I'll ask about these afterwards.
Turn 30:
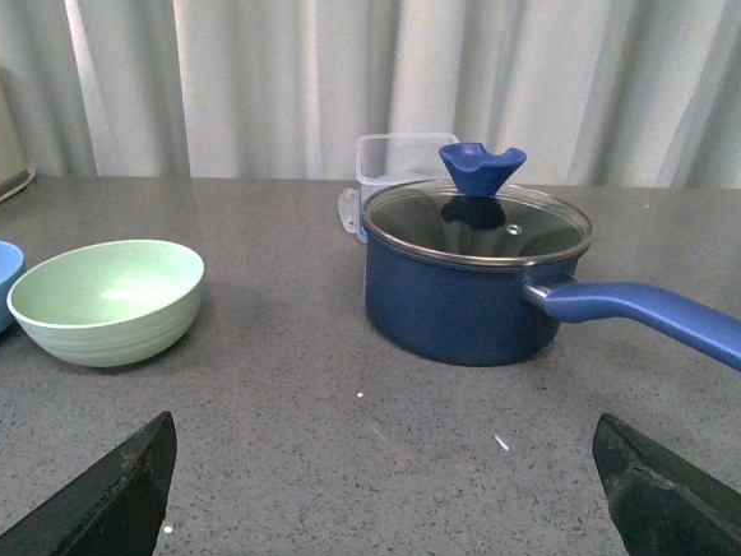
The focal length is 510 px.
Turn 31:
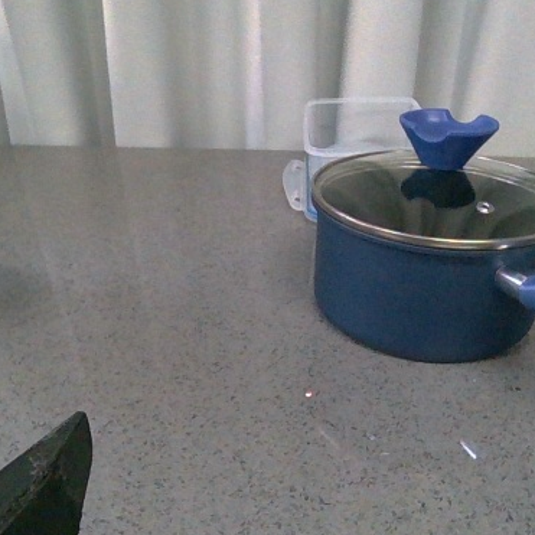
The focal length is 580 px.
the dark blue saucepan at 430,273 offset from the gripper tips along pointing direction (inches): 8.7
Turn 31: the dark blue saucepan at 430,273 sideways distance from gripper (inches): right by 3.3
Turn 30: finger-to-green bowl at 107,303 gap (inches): 15.0
